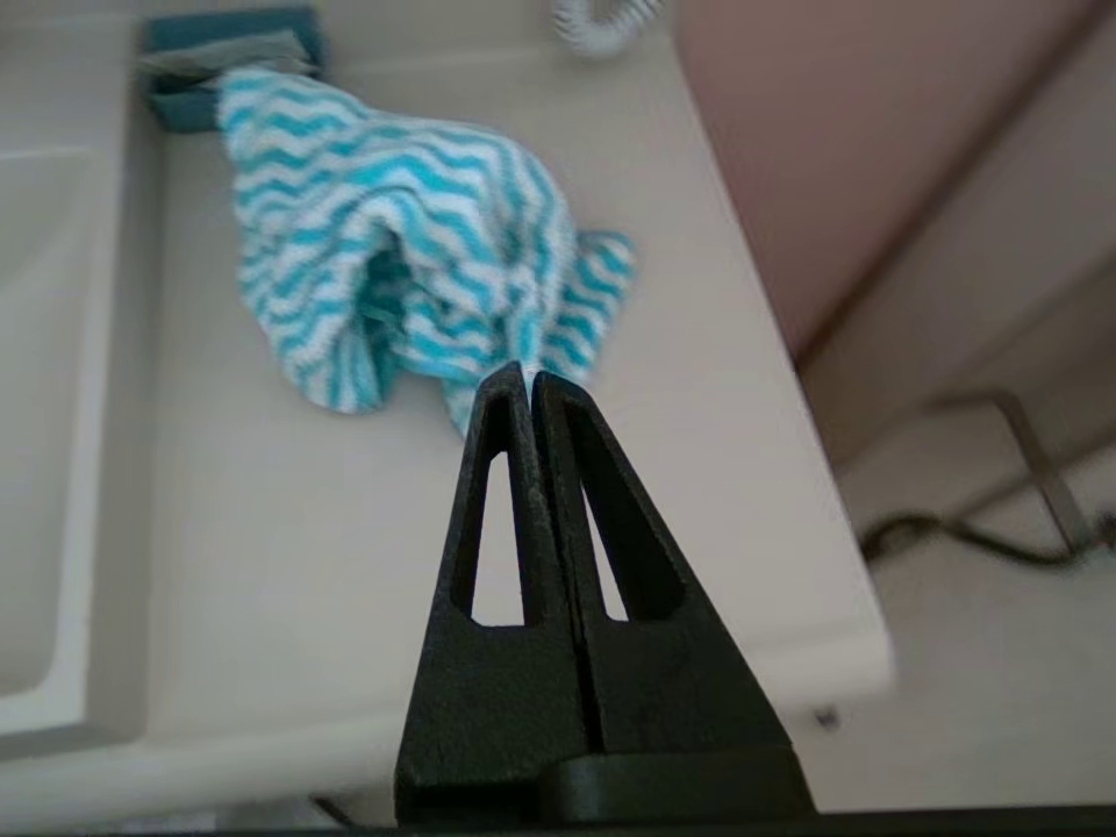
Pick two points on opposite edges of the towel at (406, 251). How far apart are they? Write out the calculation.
Physical size: about 15.8 cm
Edge pixels: (362, 412), (443, 121)
Size in the image = sqrt((443 - 362)^2 + (412 - 121)^2) = 302 px
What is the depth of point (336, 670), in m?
0.381
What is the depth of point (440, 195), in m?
0.350
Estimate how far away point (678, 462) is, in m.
0.423
